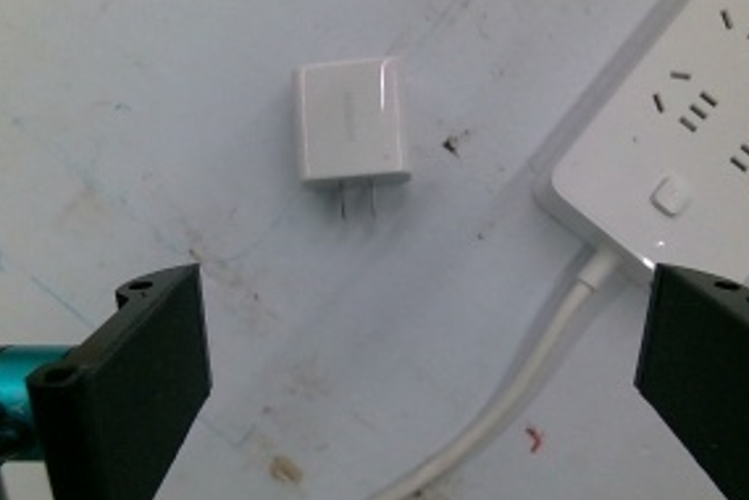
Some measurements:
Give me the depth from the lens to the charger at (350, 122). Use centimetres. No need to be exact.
23 centimetres
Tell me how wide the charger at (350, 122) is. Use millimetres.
42 millimetres
